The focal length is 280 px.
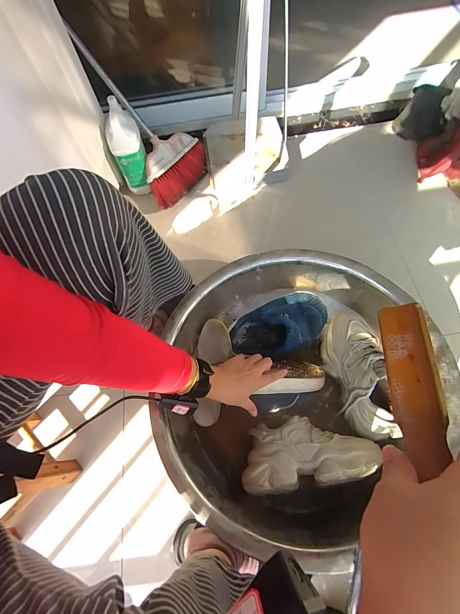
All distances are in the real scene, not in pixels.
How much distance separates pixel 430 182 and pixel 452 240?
21.9 centimetres

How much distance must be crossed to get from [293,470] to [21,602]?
0.403 meters

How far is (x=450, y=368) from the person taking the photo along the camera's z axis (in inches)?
20.34

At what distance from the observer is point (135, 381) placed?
0.375 metres

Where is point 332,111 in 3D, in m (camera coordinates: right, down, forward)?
(0.394, -0.751, 1.088)

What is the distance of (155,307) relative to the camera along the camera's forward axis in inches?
21.72

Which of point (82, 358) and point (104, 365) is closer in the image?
point (82, 358)

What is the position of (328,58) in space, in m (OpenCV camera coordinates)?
(0.426, -1.072, 1.226)

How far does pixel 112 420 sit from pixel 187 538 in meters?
0.296

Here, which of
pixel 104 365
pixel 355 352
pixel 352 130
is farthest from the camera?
pixel 352 130

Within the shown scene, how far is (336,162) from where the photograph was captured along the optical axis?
3.270 feet

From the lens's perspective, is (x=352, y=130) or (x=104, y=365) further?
(x=352, y=130)

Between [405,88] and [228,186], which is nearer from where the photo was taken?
[228,186]

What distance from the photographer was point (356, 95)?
43.31 inches

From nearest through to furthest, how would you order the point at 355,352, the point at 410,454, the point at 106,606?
1. the point at 410,454
2. the point at 106,606
3. the point at 355,352

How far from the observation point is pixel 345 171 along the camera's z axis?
3.183 ft

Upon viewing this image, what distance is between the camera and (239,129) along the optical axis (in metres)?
1.050

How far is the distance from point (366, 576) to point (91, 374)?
0.993ft

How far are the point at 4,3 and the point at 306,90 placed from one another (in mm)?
953

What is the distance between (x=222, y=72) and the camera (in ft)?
4.331

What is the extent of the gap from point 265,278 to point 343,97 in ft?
2.962

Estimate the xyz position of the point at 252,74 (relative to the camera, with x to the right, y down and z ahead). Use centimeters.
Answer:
(7.8, -80.1, 97.9)

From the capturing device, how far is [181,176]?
3.118ft
